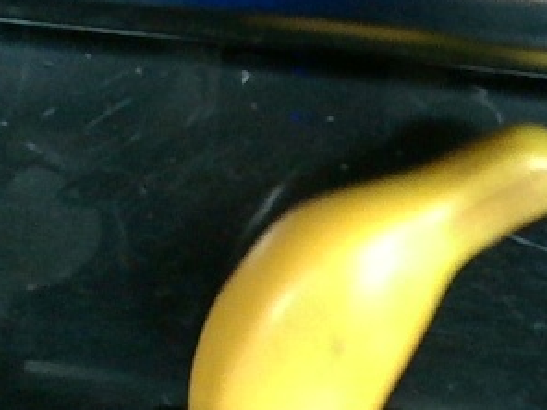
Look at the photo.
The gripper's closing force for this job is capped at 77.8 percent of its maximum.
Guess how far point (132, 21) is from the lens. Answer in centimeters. Approx. 15.1cm.
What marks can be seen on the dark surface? The dark surface has pale scratches, scuffs and small specks.
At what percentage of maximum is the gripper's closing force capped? 77.8 percent
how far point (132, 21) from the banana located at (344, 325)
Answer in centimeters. Approx. 7.8cm.
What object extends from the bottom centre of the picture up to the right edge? A yellow banana
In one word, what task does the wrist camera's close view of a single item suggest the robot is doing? Grasping
